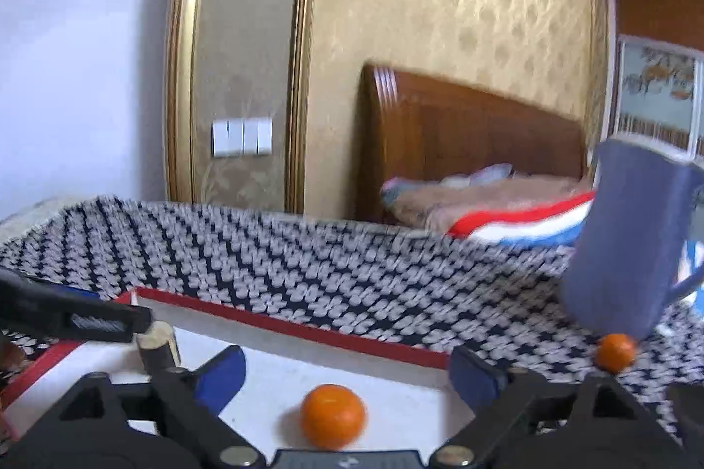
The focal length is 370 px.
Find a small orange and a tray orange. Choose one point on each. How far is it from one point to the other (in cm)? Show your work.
Small orange: at (616, 351), depth ≈ 28.6 cm
Tray orange: at (332, 415), depth ≈ 20.9 cm
Gap in the image plane ≈ 27.7 cm
Depth gap = 28.6 - 20.9 = 7.7 cm
Straight-line distance = √(gap in the image plane² + depth gap²) = √(27.7² + 7.7²) = 28.8 cm
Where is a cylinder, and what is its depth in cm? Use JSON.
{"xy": [158, 341], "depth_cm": 25.1}
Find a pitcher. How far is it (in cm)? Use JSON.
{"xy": [629, 240], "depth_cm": 32.3}
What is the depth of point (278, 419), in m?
0.238
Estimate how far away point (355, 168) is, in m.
1.251
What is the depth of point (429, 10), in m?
1.155
